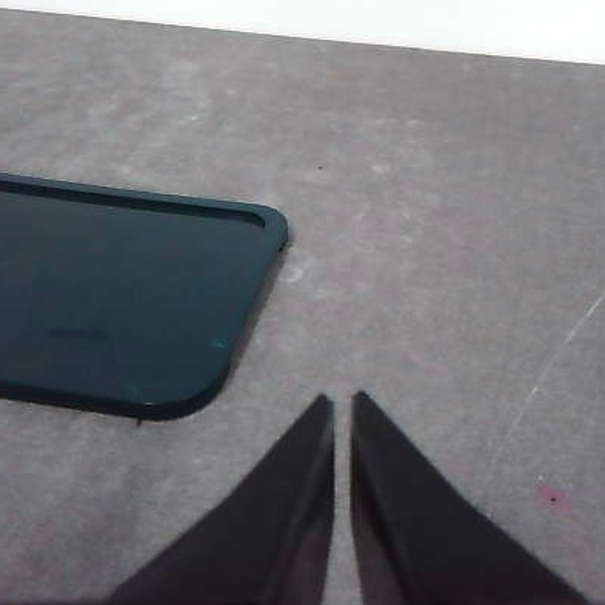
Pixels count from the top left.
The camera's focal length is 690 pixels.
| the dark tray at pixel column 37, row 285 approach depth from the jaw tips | 20 cm. |
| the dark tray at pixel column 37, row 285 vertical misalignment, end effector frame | Down by 7 cm. |
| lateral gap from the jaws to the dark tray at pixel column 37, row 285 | Left by 15 cm. |
